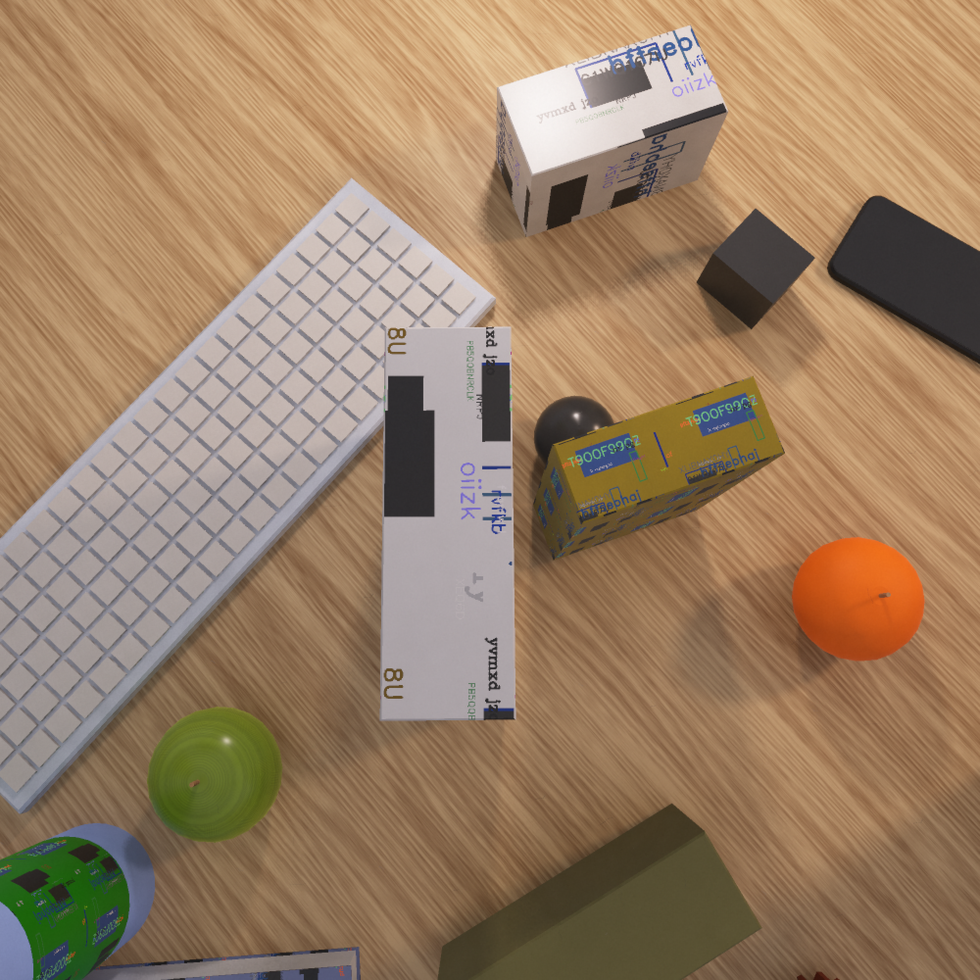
[request] What's the range from the camera to the box at pixel x=447, y=525?
(1) 27.6 cm (2) 19.3 cm (3) 39.3 cm (4) 56.1 cm
[reply] (3)
[request] Which one's further back, pixel x=394, y=676 or pixel x=920, y=948?
(1) pixel x=920, y=948 (2) pixel x=394, y=676
[reply] (1)
[request] what depth is the block at pixel x=754, y=269 at
(1) 215.5 cm (2) 110.7 cm (3) 56.9 cm (4) 419.3 cm
[reply] (3)
[request] Figure out whether pixel x=502, y=386 or pixel x=309, y=20 is nearer the camera.
(1) pixel x=502, y=386 (2) pixel x=309, y=20
[reply] (1)
